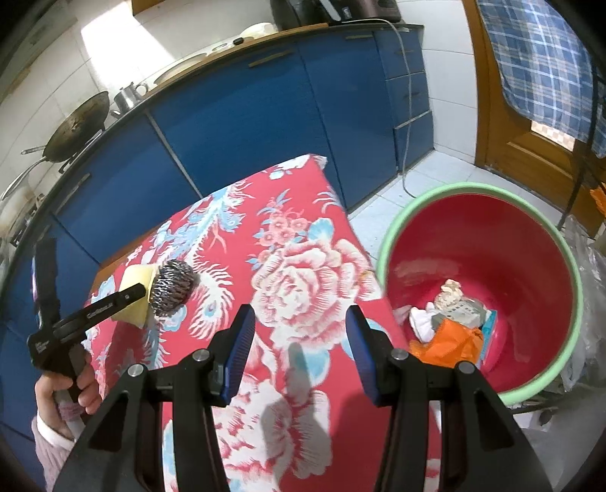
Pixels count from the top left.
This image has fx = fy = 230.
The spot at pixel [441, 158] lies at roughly 110.1 cm from the camera.
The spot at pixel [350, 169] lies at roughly 88.7 cm from the camera.
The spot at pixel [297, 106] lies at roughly 62.4 cm from the camera.
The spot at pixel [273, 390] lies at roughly 15.2 cm from the camera.
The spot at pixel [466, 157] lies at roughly 100.3 cm from the camera.
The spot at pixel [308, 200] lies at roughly 28.3 cm from the camera.
